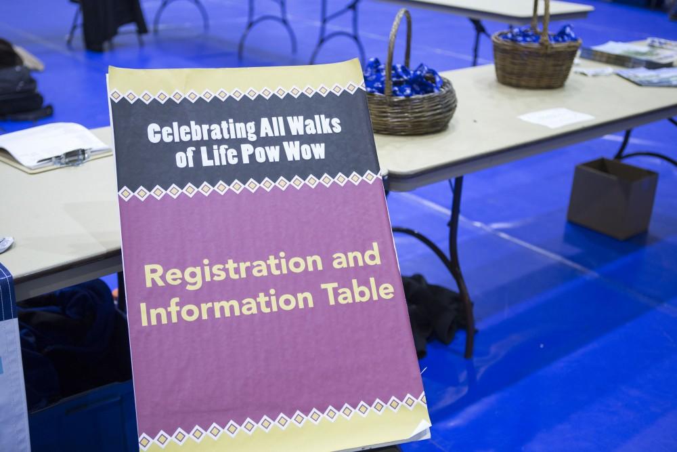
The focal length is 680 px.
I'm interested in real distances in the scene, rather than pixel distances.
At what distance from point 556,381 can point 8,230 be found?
162 cm

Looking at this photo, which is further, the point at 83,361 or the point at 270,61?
the point at 270,61

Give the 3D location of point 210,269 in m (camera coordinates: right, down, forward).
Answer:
(-0.21, 0.07, 1.14)

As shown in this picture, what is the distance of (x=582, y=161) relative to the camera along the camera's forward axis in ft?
12.9

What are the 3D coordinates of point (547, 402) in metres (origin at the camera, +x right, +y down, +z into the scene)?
(0.62, 0.53, 2.04)

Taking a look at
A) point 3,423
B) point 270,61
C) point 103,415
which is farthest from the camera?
point 270,61

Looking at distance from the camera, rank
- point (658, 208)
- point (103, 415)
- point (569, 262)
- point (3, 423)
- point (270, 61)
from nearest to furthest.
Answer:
1. point (3, 423)
2. point (103, 415)
3. point (569, 262)
4. point (658, 208)
5. point (270, 61)

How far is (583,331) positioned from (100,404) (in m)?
1.63

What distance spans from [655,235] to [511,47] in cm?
130

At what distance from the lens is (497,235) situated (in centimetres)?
305

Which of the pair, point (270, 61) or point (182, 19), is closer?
point (270, 61)

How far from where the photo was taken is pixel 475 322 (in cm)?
243

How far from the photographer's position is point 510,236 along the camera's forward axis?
305cm

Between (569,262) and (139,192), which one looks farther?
(569,262)

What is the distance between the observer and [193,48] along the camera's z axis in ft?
20.9

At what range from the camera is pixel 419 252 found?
113 inches

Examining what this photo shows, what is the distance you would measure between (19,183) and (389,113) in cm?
93

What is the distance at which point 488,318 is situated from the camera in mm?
2459

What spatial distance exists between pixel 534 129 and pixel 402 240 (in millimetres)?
1106

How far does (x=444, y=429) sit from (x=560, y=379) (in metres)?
0.45

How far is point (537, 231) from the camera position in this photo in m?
3.10

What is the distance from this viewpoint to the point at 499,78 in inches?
96.3

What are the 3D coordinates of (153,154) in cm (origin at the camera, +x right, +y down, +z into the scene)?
(-32, -12, 117)
